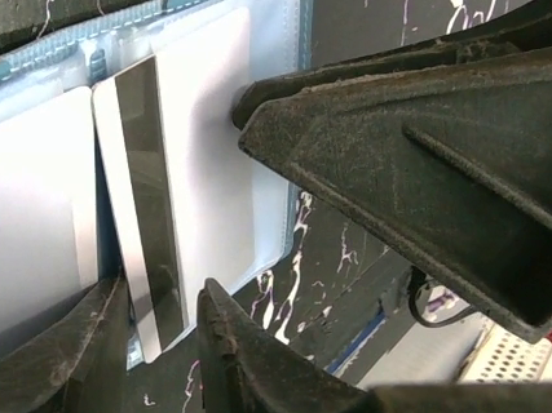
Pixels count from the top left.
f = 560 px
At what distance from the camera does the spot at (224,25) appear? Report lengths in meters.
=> 0.138 m
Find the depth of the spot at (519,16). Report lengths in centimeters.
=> 16.0 cm
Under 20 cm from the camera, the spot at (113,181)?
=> Yes
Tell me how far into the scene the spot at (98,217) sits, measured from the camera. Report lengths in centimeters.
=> 12.5 cm
